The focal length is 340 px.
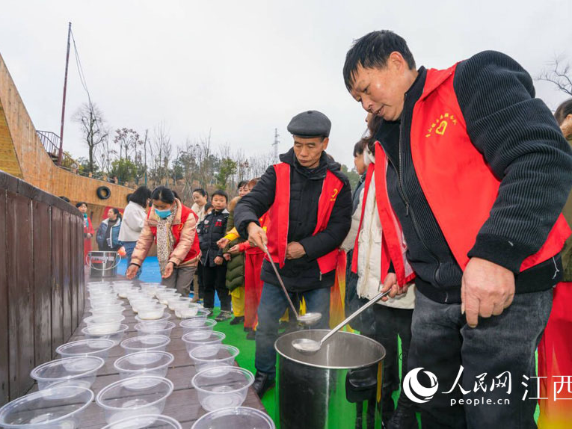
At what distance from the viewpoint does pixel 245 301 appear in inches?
163

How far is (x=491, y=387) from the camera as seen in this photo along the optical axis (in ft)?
3.27

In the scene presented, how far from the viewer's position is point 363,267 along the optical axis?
231cm

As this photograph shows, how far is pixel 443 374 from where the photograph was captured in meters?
1.27

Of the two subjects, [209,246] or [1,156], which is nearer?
[209,246]

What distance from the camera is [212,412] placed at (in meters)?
0.95

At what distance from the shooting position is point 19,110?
11793 millimetres

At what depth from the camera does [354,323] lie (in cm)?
267

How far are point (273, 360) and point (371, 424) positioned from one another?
119 centimetres

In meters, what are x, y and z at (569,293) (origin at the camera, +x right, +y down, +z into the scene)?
(1.42, 0.39, 1.65)

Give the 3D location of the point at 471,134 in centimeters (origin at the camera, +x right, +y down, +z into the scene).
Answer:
(60, -26, 108)

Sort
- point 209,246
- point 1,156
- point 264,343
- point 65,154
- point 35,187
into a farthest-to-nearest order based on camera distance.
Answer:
1. point 65,154
2. point 1,156
3. point 209,246
4. point 264,343
5. point 35,187

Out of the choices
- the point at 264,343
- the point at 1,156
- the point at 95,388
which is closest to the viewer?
the point at 95,388

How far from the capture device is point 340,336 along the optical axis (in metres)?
1.78

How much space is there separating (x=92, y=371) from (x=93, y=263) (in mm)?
3693

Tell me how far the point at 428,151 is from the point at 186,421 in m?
1.16

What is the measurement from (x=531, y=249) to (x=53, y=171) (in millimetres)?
19293

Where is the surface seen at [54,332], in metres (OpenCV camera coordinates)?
(-1.16, 0.59, 1.73)

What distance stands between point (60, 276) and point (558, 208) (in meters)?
2.37

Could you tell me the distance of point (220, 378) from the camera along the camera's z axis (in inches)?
48.2

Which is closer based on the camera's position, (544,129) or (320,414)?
(544,129)

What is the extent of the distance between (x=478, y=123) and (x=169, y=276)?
3667 millimetres

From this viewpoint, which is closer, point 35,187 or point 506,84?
point 506,84
